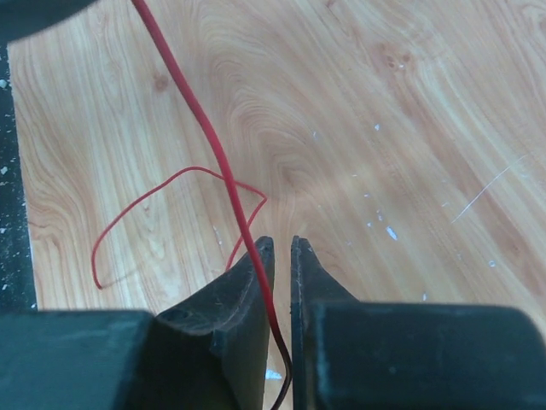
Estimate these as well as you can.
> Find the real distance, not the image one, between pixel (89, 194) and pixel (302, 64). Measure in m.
0.172 m
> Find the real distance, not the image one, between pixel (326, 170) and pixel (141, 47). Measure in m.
0.185 m
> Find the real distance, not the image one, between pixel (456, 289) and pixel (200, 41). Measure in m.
0.249 m
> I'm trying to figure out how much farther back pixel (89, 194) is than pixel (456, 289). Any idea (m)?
0.066 m
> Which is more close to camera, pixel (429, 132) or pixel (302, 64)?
pixel (429, 132)
